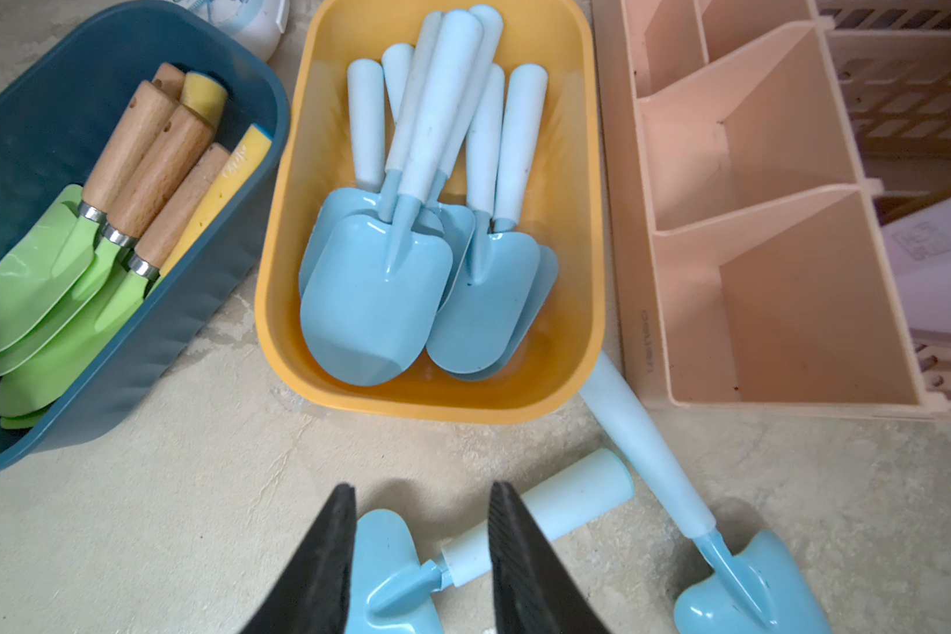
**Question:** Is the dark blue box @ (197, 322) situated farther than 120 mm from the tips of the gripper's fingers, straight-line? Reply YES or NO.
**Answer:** YES

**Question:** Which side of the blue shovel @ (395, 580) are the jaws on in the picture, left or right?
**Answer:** right

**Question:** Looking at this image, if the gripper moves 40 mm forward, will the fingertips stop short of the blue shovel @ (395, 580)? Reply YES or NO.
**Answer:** YES

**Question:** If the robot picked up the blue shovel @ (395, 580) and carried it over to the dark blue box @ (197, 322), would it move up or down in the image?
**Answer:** up

